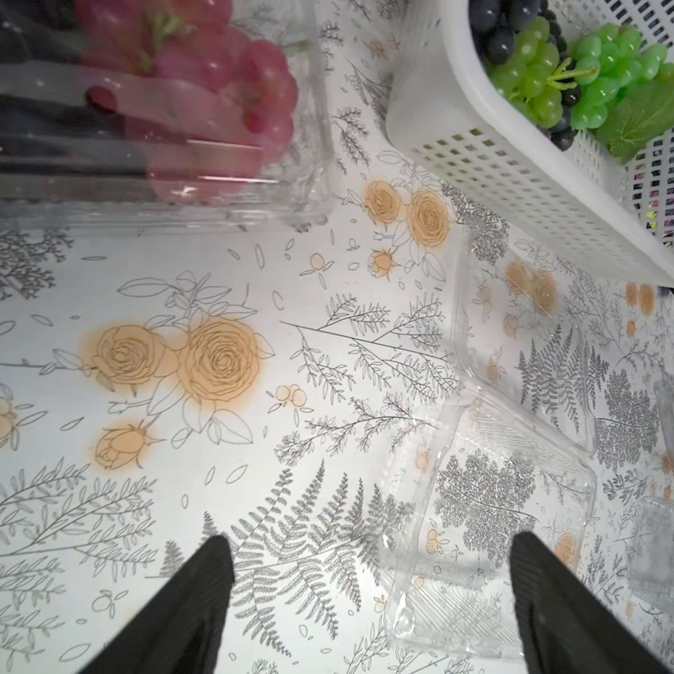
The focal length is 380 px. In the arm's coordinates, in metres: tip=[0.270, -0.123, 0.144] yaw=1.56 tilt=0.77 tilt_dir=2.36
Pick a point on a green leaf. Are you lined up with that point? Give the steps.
Green leaf: at (647, 113)
Spot straight below the gripper: (231, 448)
Gap right in the picture: about 0.341 m
Gap up in the picture: about 0.251 m
Picture right, in the arm's axes = (cos(yaw), sin(yaw)) = (cos(1.56), sin(1.56)) = (0.011, 1.000)
Picture up, in the arm's axes = (-sin(yaw), cos(yaw)) = (-1.000, 0.011)
Move = gap right * picture right + gap up * picture up = 0.341 * (0.011, 1.000) + 0.251 * (-1.000, 0.011) = (-0.247, 0.344) m
Target = tip + move = (0.270, -0.123) + (-0.247, 0.344) = (0.023, 0.221) m
Length of the move = sqrt((-0.247)^2 + 0.344^2) = 0.423 m
Lined up (within 0.02 m)? 0.423 >= 0.02, so no
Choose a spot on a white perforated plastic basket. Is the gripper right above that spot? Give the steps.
White perforated plastic basket: at (463, 132)
Spot straight below the gripper: (231, 448)
Gap right in the picture: about 0.096 m
Gap up in the picture: about 0.155 m
Picture right, in the arm's axes = (cos(yaw), sin(yaw)) = (cos(1.56), sin(1.56)) = (0.011, 1.000)
Picture up, in the arm's axes = (-sin(yaw), cos(yaw)) = (-1.000, 0.011)
Move = gap right * picture right + gap up * picture up = 0.096 * (0.011, 1.000) + 0.155 * (-1.000, 0.011) = (-0.154, 0.098) m
Target = tip + move = (0.270, -0.123) + (-0.154, 0.098) = (0.116, -0.025) m
Length of the move = sqrt((-0.154)^2 + 0.098^2) = 0.183 m
Lined up (within 0.02 m)? 0.183 >= 0.02, so no
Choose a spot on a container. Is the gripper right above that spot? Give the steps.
Container: at (493, 476)
Spot straight below the gripper: (231, 448)
Gap right in the picture: about 0.209 m
Gap up in the picture: about -0.046 m
Picture right, in the arm's axes = (cos(yaw), sin(yaw)) = (cos(1.56), sin(1.56)) = (0.011, 1.000)
Picture up, in the arm's axes = (-sin(yaw), cos(yaw)) = (-1.000, 0.011)
Move = gap right * picture right + gap up * picture up = 0.209 * (0.011, 1.000) + (-0.046) * (-1.000, 0.011) = (0.048, 0.208) m
Target = tip + move = (0.270, -0.123) + (0.048, 0.208) = (0.318, 0.085) m
Length of the move = sqrt(0.048^2 + 0.208^2) = 0.213 m
Lined up (within 0.02 m)? 0.213 >= 0.02, so no
